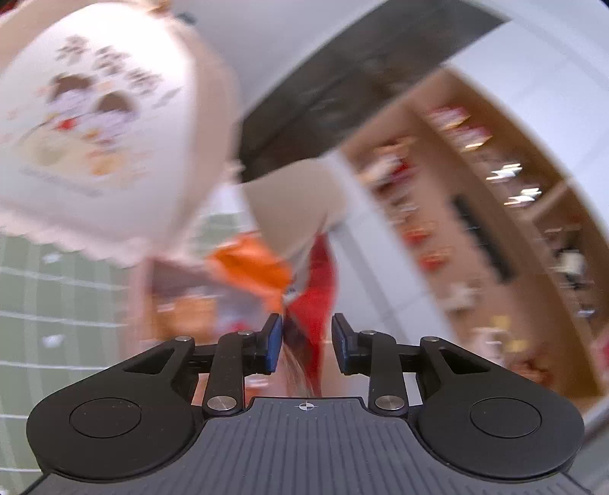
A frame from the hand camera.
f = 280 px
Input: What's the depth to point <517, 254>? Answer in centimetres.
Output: 105.4
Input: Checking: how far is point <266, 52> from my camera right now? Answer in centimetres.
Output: 157.8
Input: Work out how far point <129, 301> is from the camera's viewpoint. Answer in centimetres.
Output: 27.3
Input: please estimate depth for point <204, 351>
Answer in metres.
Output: 0.091
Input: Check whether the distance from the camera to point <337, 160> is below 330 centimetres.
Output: Yes
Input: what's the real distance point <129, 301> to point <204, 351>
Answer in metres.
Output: 0.245
